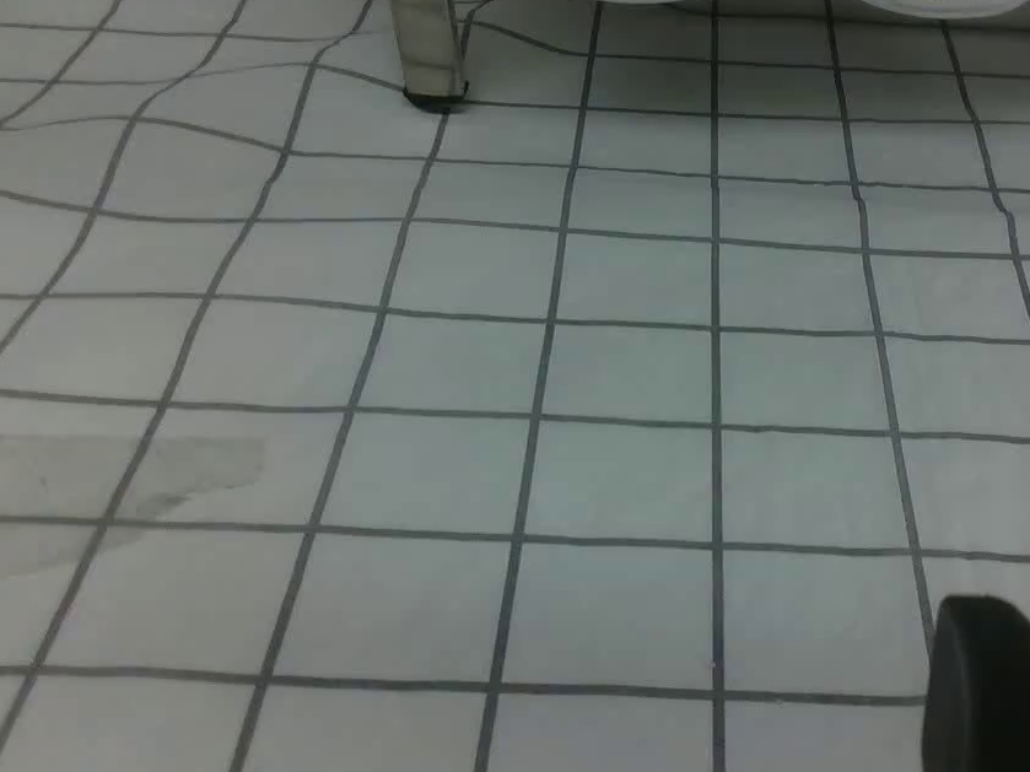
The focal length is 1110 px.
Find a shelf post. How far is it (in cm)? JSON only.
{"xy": [429, 41], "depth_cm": 37.9}
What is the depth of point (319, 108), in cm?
39.1
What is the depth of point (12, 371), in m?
0.297
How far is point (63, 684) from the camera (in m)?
0.233
